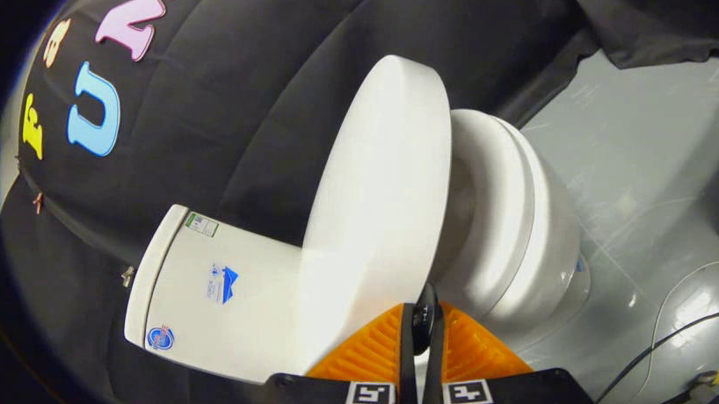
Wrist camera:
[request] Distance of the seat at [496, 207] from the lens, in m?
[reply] 0.210 m
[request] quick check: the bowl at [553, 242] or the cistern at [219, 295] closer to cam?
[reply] The bowl
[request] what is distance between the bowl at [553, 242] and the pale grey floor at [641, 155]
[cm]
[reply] 56.7 cm
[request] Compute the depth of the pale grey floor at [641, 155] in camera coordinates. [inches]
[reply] 16.4 in
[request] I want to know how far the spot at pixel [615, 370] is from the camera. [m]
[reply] 0.303 m
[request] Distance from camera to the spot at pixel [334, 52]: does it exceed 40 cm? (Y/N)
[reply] Y
